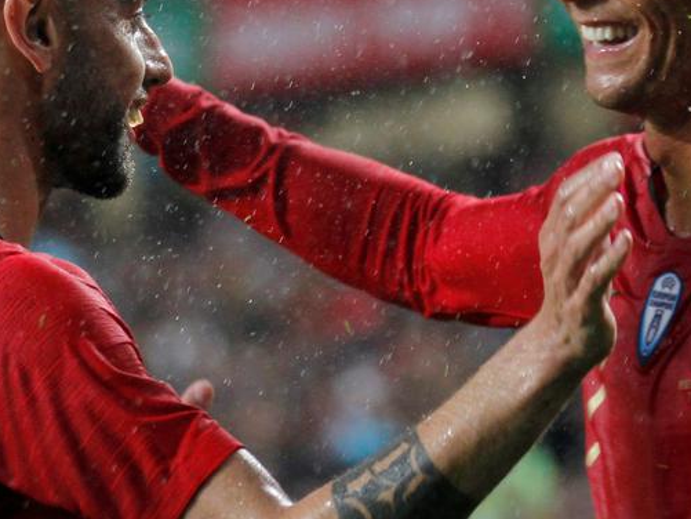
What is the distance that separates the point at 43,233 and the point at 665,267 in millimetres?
9496

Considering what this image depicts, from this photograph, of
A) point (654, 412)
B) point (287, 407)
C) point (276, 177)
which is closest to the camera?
point (654, 412)

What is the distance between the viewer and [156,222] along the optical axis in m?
12.2

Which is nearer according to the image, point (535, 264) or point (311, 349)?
point (535, 264)

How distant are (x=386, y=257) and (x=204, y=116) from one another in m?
0.38

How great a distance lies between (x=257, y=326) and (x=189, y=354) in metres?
0.42

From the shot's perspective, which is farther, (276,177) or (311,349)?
(311,349)

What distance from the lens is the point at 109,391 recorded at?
208 centimetres

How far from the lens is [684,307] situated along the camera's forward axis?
258cm

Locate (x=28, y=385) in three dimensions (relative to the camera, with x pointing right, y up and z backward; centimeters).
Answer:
(-34, -13, -209)

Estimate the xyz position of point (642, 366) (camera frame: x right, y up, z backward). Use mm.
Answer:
(393, -142, -2604)

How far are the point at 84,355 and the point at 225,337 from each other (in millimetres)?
8636

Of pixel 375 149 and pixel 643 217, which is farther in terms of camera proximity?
pixel 375 149

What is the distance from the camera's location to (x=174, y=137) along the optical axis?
3.19 metres

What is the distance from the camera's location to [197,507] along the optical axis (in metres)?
2.06

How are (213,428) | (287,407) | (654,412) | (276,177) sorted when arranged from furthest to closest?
(287,407) → (276,177) → (654,412) → (213,428)

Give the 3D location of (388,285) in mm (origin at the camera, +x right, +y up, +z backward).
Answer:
(69, -41, -3161)

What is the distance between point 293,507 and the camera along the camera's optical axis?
2.05m

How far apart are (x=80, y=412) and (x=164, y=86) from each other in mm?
1174

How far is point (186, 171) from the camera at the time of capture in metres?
3.21

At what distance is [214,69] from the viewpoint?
38.9ft

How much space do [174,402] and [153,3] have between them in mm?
10007

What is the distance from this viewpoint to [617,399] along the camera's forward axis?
2.64 m
